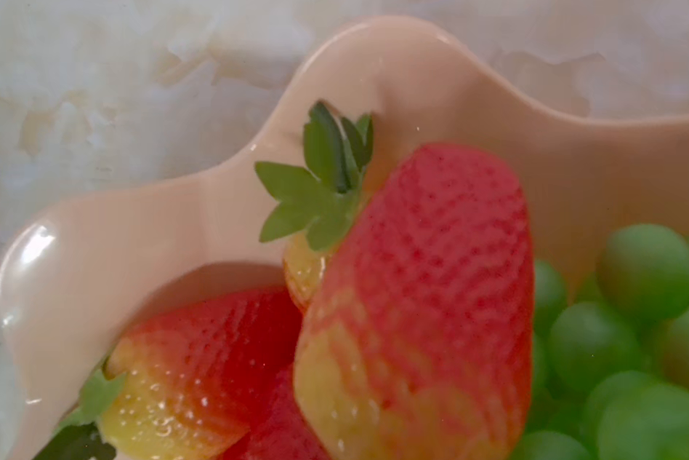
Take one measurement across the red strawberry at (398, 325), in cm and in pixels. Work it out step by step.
Physical size: about 3.8 cm
Endpoints: (305, 323), (531, 328)
Apparent size = sqrt((531 - 305)^2 + (328 - 323)^2) = 226 px
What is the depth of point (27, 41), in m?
0.21
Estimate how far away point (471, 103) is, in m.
0.12
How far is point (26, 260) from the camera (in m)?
0.12
